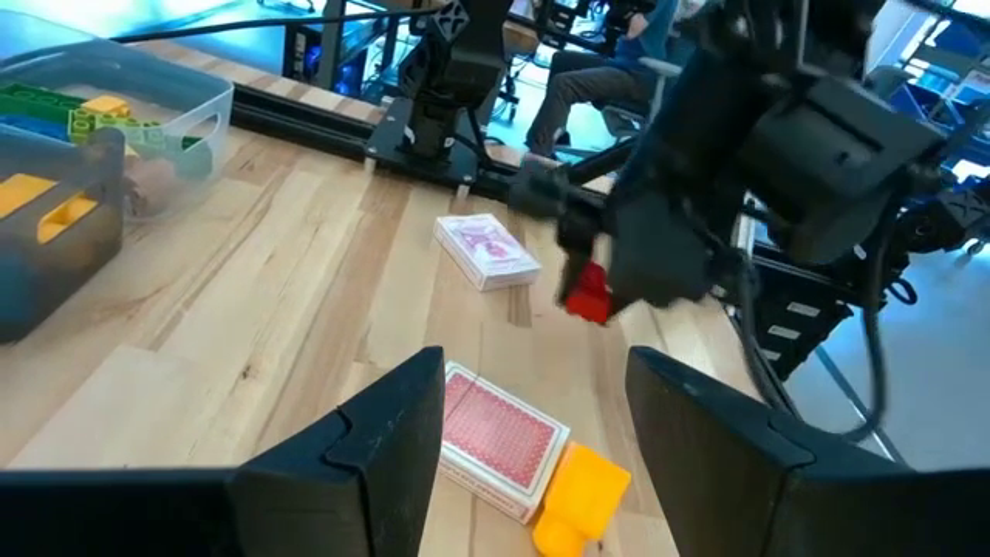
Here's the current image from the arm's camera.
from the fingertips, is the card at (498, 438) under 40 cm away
Yes.
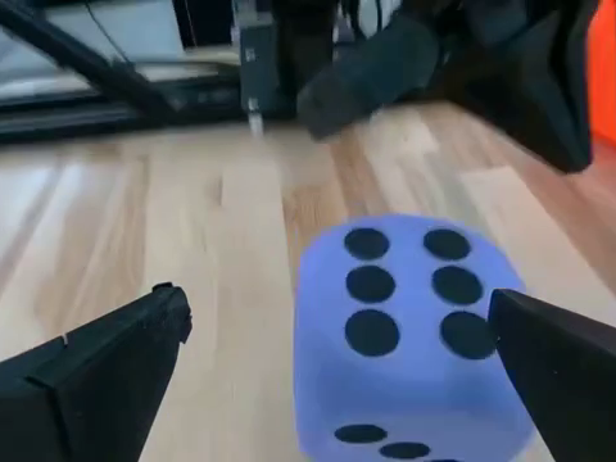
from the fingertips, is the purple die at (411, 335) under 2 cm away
No.
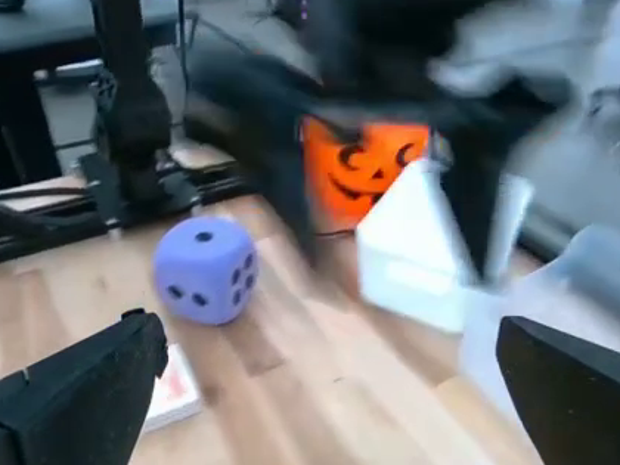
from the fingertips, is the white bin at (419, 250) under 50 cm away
Yes.
